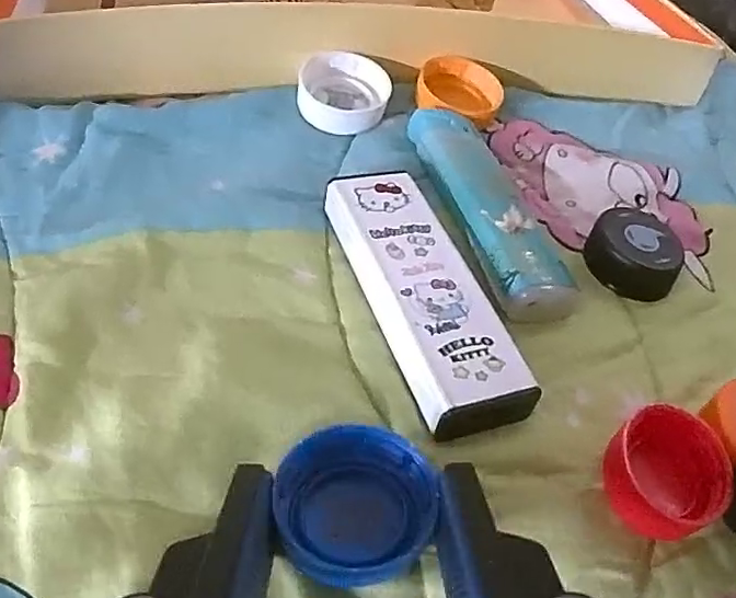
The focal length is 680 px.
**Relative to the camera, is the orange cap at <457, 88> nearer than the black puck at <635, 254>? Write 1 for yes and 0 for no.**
0

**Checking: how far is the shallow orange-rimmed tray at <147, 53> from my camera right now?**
201 mm

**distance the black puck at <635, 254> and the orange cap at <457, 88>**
95 mm

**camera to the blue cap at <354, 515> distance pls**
121 mm

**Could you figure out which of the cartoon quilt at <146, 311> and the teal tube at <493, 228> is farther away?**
the teal tube

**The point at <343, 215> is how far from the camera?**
175 mm

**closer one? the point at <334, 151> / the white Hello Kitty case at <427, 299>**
the white Hello Kitty case at <427, 299>

